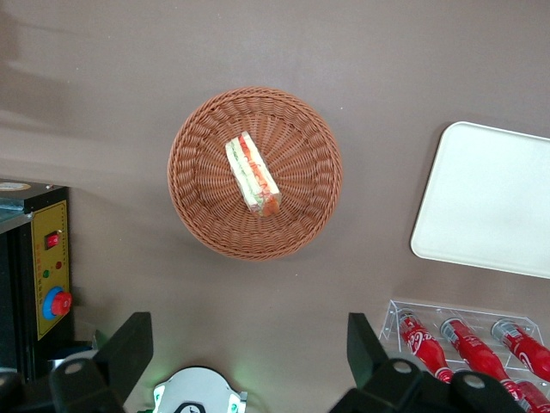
Operator: Let me know the depth of the black control box. (Unit: inches) Answer in JSON.
Robot: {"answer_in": 22.3}
Operator: How far back from the lens is the sandwich? (Unit: inches) Answer in JSON.
Robot: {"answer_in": 20.3}
Operator: Do you have the round reddish-brown wicker basket in sight? Answer in JSON.
Robot: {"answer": true}
Operator: Along the viewing direction, how far away is the cream tray? (Unit: inches) Answer in JSON.
Robot: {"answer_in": 25.0}
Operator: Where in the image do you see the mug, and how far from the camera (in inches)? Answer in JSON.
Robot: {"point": null, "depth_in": null}
